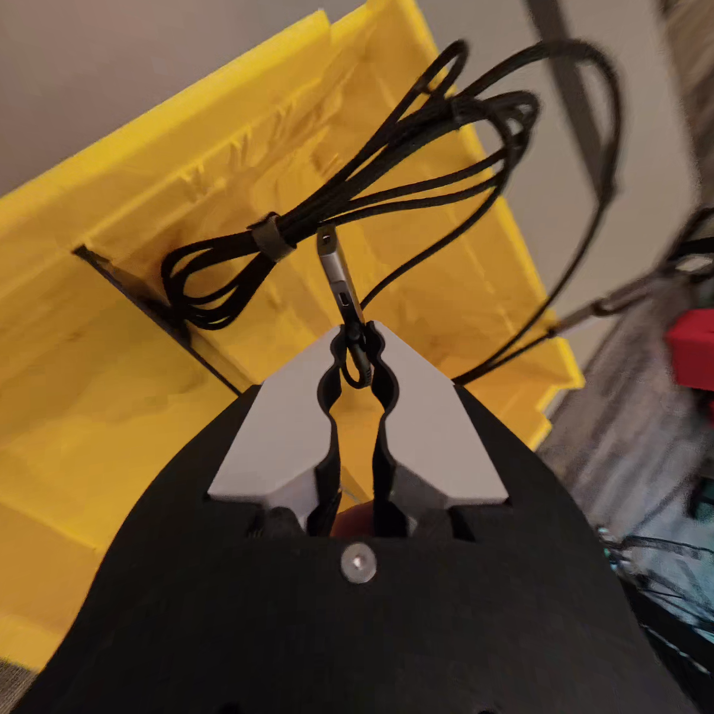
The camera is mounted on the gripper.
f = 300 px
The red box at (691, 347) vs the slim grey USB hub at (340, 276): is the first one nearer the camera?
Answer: Nope.
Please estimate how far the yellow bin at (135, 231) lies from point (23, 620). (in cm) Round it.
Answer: Somewhere around 17 cm.
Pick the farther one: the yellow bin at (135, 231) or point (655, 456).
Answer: Point (655, 456) is farther.
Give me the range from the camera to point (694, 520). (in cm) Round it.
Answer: Point (694, 520) sits about 250 cm away.
